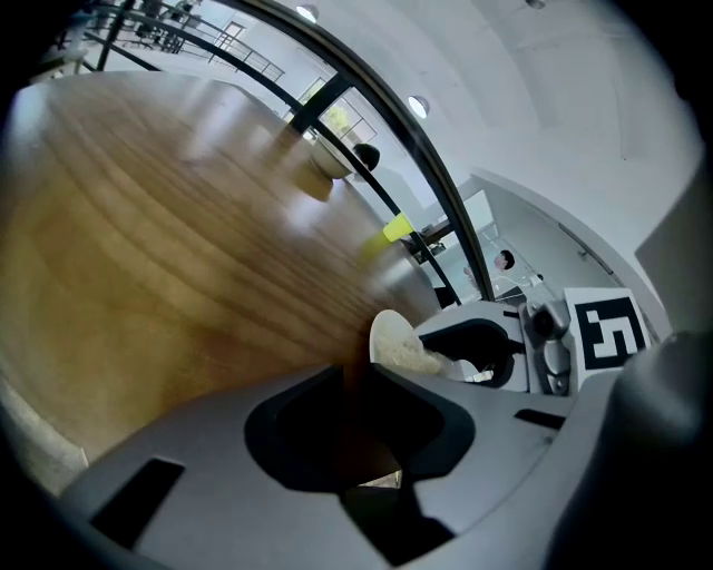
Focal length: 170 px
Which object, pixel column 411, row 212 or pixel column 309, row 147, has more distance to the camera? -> Pixel column 411, row 212.
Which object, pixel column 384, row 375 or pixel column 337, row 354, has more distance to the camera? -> Pixel column 337, row 354.
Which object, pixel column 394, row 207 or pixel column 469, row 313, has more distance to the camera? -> Pixel column 394, row 207.
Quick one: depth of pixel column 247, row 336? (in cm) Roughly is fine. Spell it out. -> Eight centimetres.
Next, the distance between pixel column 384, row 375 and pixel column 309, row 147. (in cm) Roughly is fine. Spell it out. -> Fifty centimetres.
